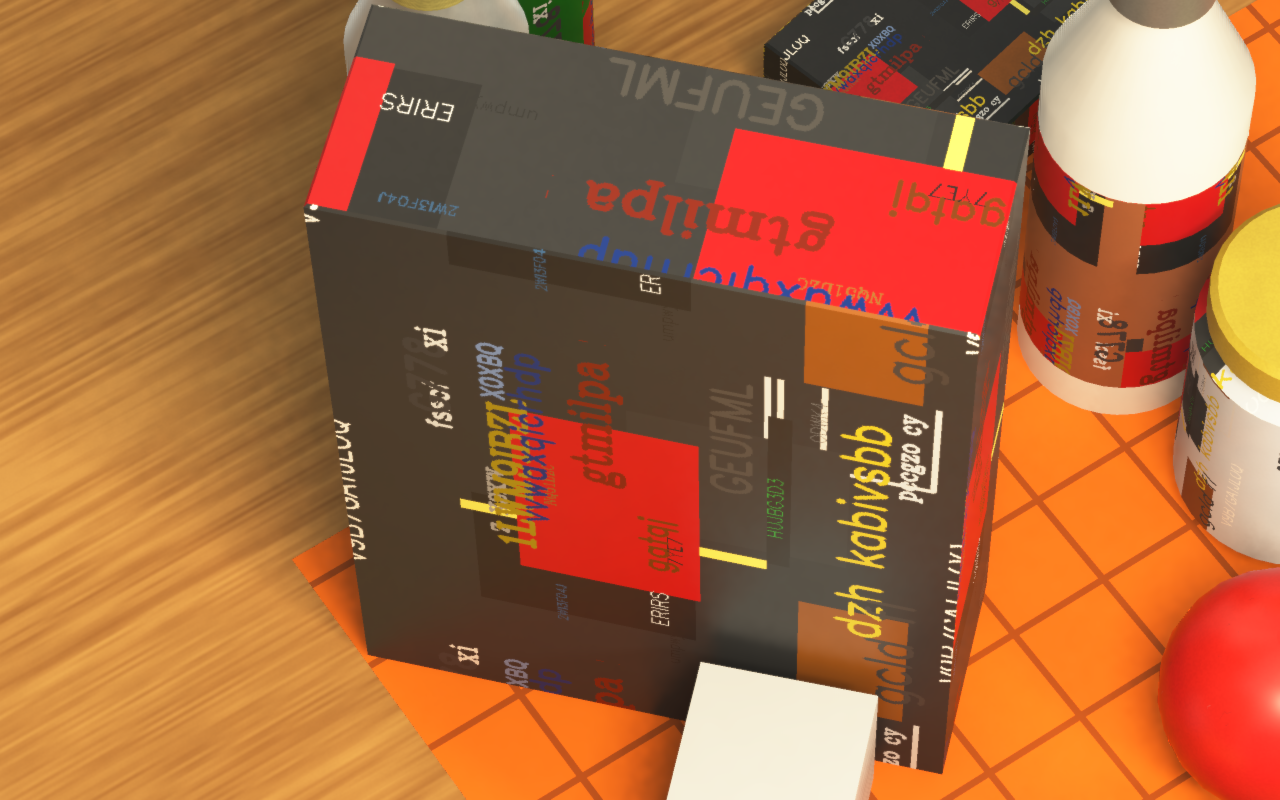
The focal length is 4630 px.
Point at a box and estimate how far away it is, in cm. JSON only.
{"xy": [663, 370], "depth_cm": 112.7}
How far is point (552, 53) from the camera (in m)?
1.124
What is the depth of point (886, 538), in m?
1.171
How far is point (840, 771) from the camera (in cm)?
122.2
